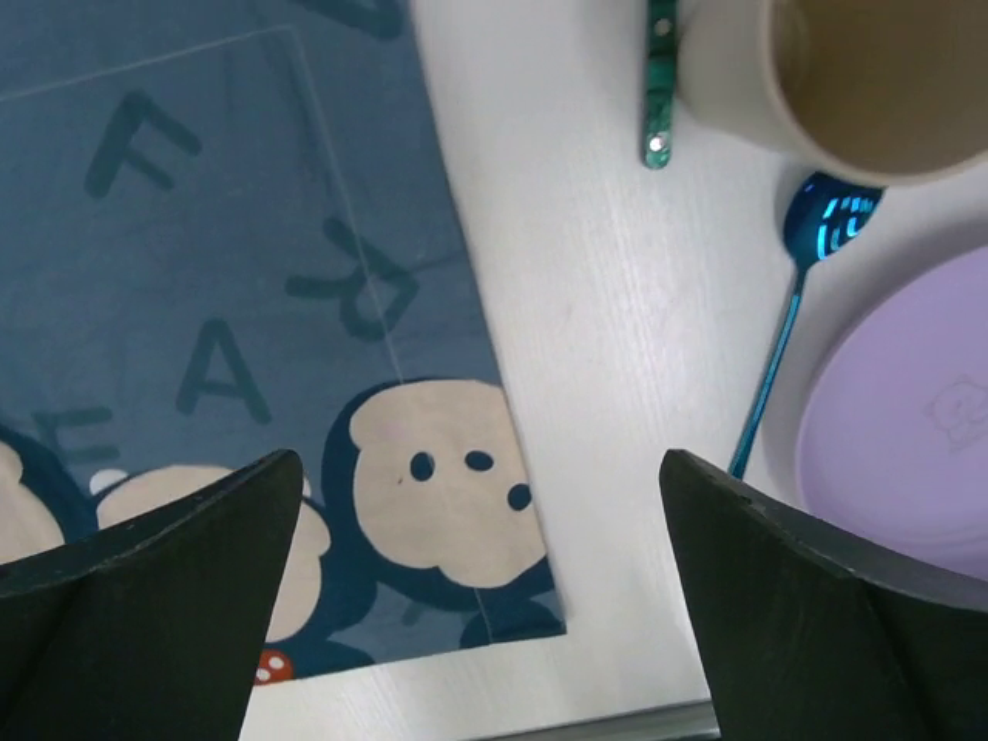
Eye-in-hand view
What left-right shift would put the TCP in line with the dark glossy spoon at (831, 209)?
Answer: 15.6 cm to the right
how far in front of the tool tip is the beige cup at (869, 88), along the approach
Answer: roughly 13.7 cm
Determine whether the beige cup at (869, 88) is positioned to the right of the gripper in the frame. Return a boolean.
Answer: true
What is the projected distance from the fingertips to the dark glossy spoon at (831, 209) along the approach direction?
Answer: roughly 15.0 cm
